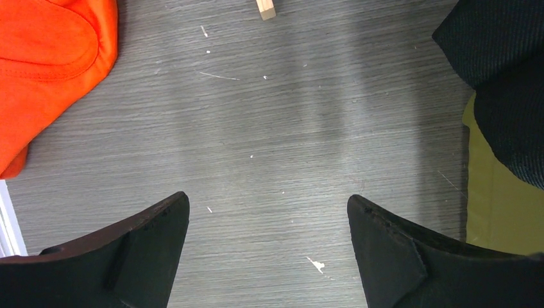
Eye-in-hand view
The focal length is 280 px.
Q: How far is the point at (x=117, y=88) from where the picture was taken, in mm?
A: Approximately 264 millimetres
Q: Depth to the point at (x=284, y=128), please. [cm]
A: Approximately 25.5 centimetres
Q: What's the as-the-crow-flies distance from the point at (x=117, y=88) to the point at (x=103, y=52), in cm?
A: Approximately 3.3 centimetres
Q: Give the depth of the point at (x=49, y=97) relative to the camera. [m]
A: Approximately 0.251 metres
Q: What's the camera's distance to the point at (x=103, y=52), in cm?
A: Approximately 24.7 centimetres
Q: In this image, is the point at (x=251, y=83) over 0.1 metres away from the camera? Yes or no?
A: Yes
